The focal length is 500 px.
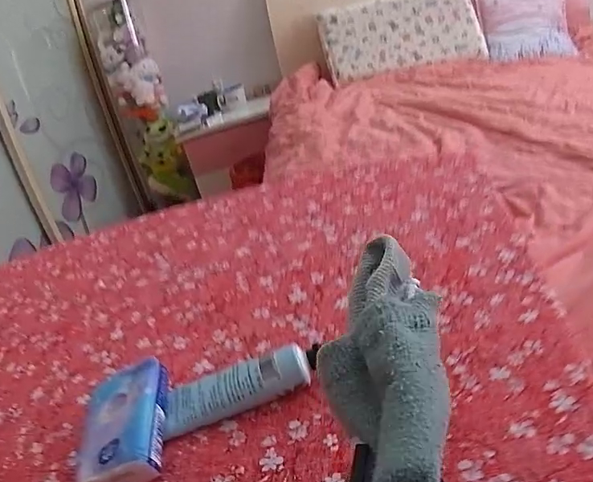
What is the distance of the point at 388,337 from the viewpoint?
0.117m

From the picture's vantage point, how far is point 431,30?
6.182 feet

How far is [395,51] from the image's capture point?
189.9 centimetres

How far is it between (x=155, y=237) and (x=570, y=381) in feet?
1.318

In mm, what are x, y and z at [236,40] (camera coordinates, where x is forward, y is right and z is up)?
(2191, -309, 941)

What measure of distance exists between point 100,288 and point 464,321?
323 millimetres

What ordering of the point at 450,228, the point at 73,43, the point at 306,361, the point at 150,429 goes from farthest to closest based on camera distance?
the point at 73,43, the point at 450,228, the point at 306,361, the point at 150,429

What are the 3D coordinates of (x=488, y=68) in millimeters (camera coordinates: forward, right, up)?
(1746, 701, 696)

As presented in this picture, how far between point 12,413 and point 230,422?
19.4 centimetres

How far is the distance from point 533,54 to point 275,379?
2.045 metres

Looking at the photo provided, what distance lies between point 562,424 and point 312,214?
284 mm

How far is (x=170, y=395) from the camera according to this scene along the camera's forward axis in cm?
26.7

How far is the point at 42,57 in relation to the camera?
178.3cm

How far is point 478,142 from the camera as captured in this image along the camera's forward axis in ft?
3.846

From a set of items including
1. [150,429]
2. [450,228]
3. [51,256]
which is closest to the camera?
[150,429]

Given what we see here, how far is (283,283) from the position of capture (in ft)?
1.149

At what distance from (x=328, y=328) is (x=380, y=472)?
20.5 centimetres

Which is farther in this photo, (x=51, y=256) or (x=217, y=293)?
(x=51, y=256)

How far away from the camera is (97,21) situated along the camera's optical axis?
6.586 ft

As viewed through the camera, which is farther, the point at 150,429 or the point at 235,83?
the point at 235,83

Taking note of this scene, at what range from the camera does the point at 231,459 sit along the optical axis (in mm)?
229

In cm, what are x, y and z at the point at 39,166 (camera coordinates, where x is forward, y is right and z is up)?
(168.7, -97.3, 31.6)

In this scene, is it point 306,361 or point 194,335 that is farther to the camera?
point 194,335
